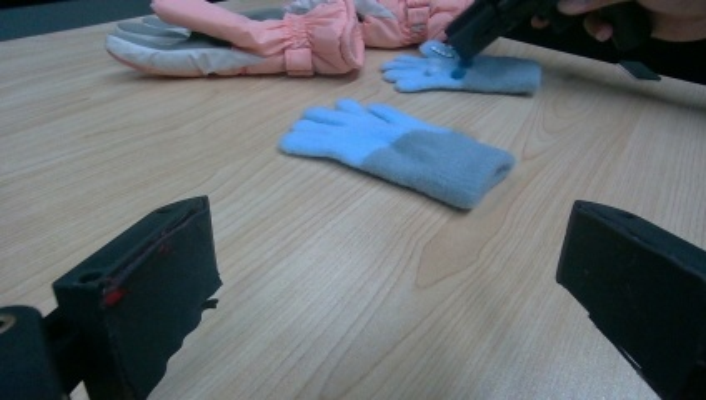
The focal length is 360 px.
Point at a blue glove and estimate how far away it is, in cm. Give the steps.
Position in the image: (507, 75)
Edge pixels: (383, 64), (540, 69)
Size in the image = √((540 − 383)² + (69 − 64)²) = 157 px
Physical size ≈ 13.3 cm
Depth = focal length × physical size ÷ size in the image = 360 × 13.3 ÷ 157 = 30.5 cm
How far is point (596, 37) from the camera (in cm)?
29.9
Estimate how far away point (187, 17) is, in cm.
27.6
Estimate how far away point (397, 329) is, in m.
0.137
